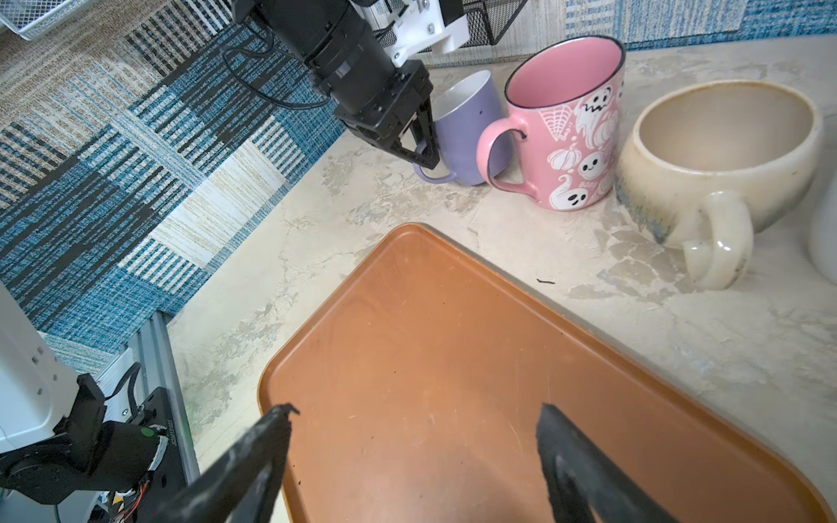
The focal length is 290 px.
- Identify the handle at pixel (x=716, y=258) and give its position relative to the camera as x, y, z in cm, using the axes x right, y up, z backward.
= [17.1, 0.0, -16.5]
